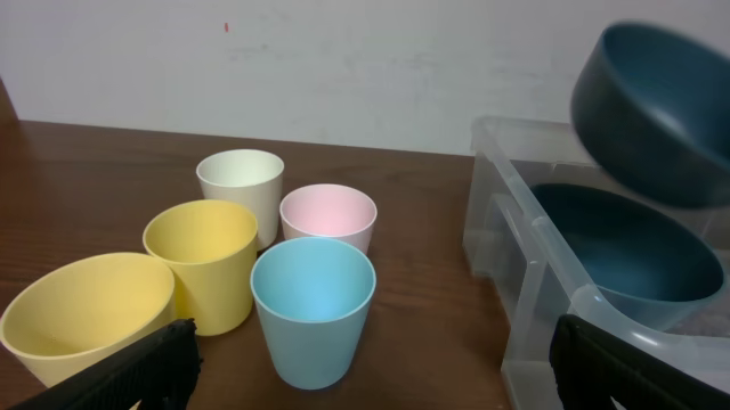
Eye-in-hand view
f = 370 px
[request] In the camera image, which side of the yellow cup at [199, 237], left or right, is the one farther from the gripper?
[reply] left
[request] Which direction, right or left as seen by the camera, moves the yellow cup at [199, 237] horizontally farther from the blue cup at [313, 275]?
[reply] left
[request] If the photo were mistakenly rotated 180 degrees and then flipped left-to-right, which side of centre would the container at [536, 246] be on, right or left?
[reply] right
